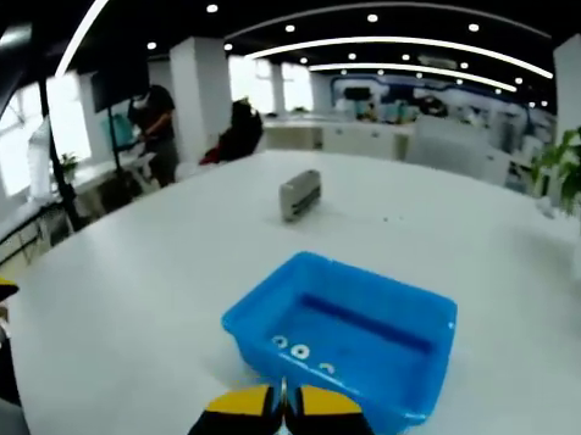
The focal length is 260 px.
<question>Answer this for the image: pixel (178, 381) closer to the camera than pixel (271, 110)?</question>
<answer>yes</answer>
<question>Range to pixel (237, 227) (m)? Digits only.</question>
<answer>0.460</answer>
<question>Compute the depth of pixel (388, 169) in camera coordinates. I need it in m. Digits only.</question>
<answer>0.800</answer>
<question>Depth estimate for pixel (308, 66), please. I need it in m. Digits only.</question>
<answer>5.329</answer>
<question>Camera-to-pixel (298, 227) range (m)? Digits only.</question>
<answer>0.445</answer>
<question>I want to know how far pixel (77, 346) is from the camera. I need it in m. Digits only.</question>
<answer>0.204</answer>
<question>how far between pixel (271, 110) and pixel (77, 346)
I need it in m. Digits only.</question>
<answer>5.627</answer>
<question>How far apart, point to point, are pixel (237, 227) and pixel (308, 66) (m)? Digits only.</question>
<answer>6.076</answer>
